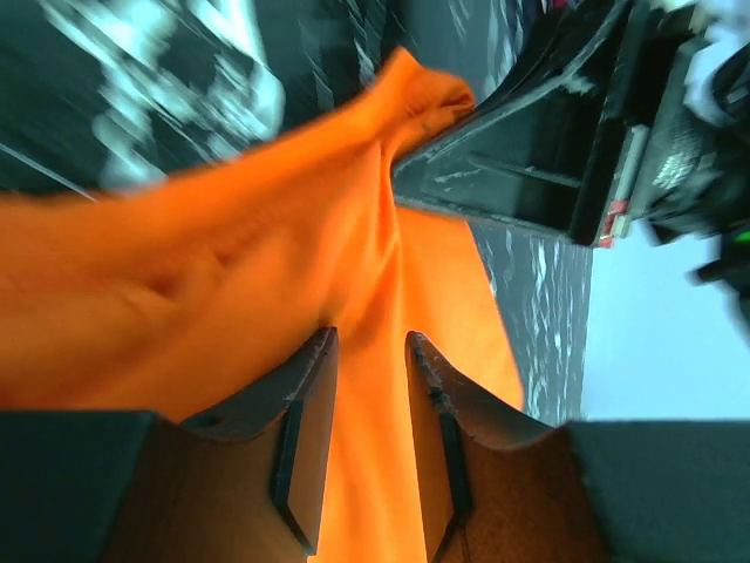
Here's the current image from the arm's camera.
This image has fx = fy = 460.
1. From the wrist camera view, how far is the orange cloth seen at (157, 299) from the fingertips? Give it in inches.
2.6 inches, roughly.
